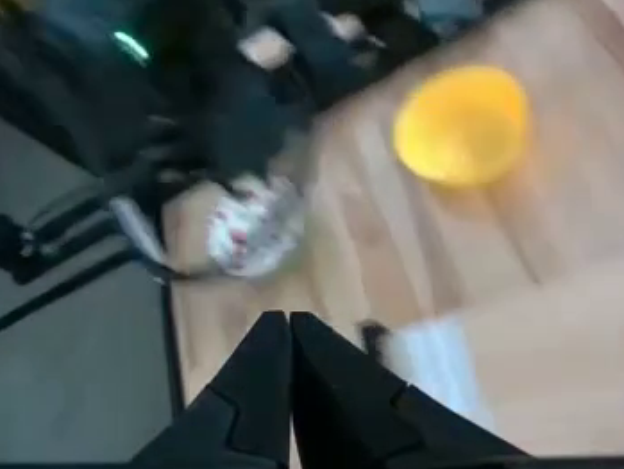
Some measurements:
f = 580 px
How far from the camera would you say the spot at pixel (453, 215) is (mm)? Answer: 575 millimetres
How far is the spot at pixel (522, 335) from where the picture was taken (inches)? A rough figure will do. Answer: 14 inches
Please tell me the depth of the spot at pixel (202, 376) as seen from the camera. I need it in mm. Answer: 636 millimetres
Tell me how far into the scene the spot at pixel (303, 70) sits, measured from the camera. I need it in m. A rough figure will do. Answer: 0.41 metres
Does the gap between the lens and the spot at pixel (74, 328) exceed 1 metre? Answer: yes
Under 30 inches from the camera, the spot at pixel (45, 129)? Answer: yes
